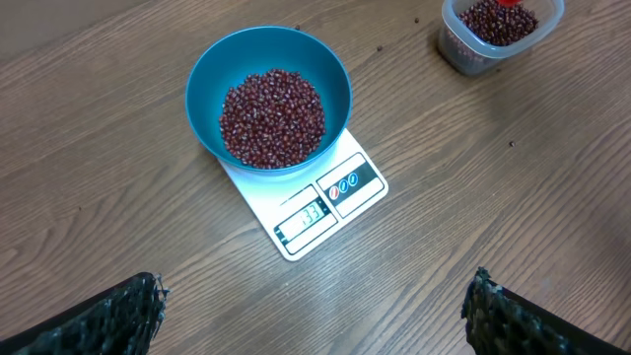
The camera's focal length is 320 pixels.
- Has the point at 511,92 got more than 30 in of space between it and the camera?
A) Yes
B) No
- B
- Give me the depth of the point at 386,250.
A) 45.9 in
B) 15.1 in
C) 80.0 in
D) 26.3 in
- B
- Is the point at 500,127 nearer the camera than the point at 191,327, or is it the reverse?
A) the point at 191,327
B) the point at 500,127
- A
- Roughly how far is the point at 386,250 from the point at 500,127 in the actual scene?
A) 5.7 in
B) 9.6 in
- B
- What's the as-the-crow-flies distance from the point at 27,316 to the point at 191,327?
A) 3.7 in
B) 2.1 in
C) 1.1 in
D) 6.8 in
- D
